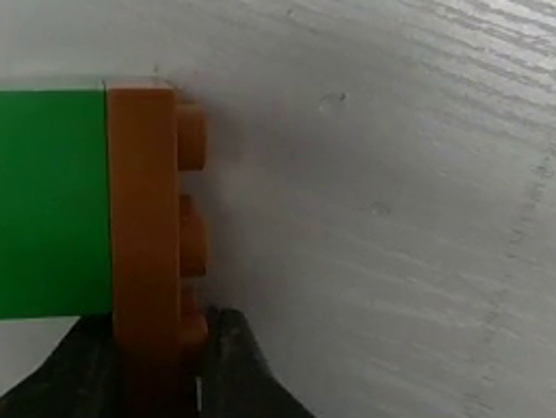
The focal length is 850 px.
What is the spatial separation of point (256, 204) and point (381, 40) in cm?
3.4

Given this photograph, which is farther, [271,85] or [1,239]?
[271,85]

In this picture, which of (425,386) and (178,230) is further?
(425,386)

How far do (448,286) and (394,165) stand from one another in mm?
23

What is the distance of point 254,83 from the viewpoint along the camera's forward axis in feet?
0.47

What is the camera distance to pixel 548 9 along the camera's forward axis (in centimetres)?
13.6

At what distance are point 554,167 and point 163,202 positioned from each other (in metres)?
0.07

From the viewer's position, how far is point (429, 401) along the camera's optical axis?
0.494 feet

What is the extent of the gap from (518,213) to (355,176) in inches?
1.06

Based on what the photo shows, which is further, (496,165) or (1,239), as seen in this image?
(496,165)

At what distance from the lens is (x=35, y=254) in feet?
0.38

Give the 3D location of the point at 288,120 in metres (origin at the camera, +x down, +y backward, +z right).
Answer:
(-0.015, -0.143, 0.002)

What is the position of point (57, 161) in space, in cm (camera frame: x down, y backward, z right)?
(-0.6, -11.4, -3.0)

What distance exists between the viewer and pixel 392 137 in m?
0.14

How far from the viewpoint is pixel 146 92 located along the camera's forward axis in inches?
4.51

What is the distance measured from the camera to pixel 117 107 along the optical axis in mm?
114

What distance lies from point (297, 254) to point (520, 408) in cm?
4.7

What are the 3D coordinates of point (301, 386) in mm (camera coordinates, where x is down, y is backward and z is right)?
(32, -152, 4)

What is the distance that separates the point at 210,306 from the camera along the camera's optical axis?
14.3 centimetres

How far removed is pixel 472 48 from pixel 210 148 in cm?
4.5

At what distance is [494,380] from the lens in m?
0.15
